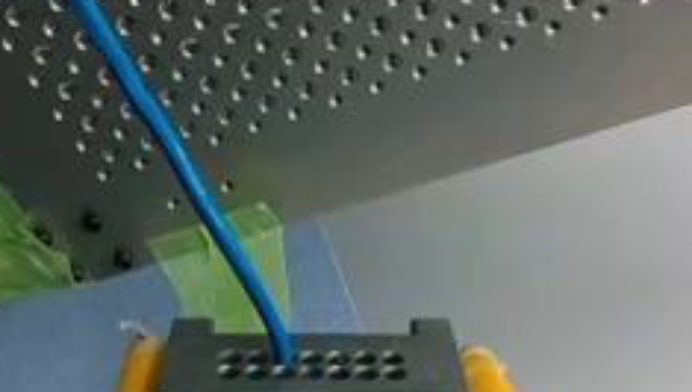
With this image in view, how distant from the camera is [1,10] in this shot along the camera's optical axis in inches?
14.45

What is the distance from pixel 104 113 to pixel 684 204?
0.646m

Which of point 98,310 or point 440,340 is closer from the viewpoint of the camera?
point 440,340

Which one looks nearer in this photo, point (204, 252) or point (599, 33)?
point (599, 33)

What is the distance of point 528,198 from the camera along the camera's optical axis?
2.963ft

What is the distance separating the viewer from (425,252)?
0.910m

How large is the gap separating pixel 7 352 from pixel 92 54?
0.308 meters

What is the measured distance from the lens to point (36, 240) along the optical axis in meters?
0.455

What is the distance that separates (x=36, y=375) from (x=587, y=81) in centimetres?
42.5

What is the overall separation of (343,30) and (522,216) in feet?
1.796

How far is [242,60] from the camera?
0.394m

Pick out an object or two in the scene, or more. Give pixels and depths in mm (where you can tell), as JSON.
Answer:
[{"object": "thin blue cable", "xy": [160, 131]}, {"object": "silver perforated table", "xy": [558, 10], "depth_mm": 392}]

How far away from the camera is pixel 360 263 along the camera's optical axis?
918mm

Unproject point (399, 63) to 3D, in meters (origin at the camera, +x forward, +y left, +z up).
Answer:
(0.405, -0.024, 0.060)

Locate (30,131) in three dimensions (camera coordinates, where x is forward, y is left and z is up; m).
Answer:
(0.411, 0.147, 0.030)

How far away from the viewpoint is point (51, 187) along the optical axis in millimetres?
435

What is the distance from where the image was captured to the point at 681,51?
0.413 metres

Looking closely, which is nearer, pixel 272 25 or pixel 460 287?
pixel 272 25
